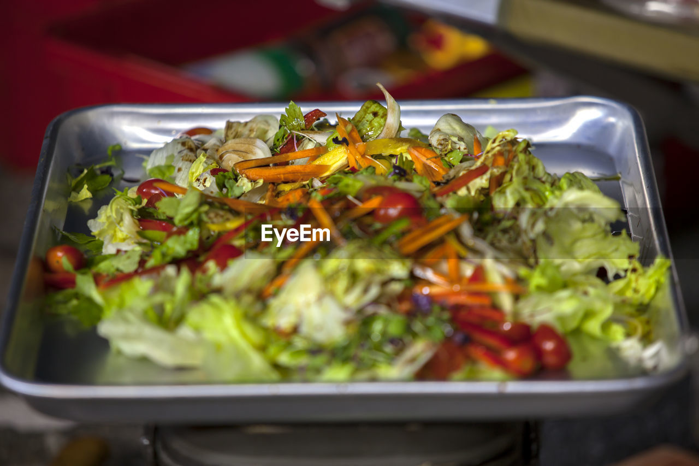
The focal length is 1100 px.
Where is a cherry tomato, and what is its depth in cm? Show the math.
Pixel: (397, 208)
Opposite edges: (374, 212), (419, 204)
Size in the image = sqrt((419 - 374)^2 + (212 - 204)^2) = 46 px
Actual size: about 2.5 cm
Distance from the camera = focal length * actual size / size in the image = 1100 * 2.5 / 46 = 59.8 cm
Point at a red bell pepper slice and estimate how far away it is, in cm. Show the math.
Pixel: (486, 336)
Opposite edges: (456, 323), (510, 347)
Size in the image = sqrt((510 - 456)^2 + (347 - 323)^2) = 59 px
Actual size: about 3.0 cm
Distance from the camera = focal length * actual size / size in the image = 1100 * 3.0 / 59 = 55.9 cm
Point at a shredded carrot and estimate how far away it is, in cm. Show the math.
Pixel: (226, 201)
Opposite edges: (153, 184), (267, 208)
Size in the image = sqrt((267 - 153)^2 + (208 - 184)^2) = 116 px
Actual size: about 6.9 cm
Distance from the camera = focal length * actual size / size in the image = 1100 * 6.9 / 116 = 65.4 cm
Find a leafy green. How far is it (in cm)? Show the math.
Pixel: (231, 340)
Opposite edges: (200, 301), (262, 381)
Size in the image = sqrt((262 - 200)^2 + (381 - 301)^2) = 101 px
Actual size: about 5.2 cm
Distance from the camera = focal length * actual size / size in the image = 1100 * 5.2 / 101 = 56.6 cm
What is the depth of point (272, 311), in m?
0.579
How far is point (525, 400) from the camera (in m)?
0.539
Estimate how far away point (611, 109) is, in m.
0.750
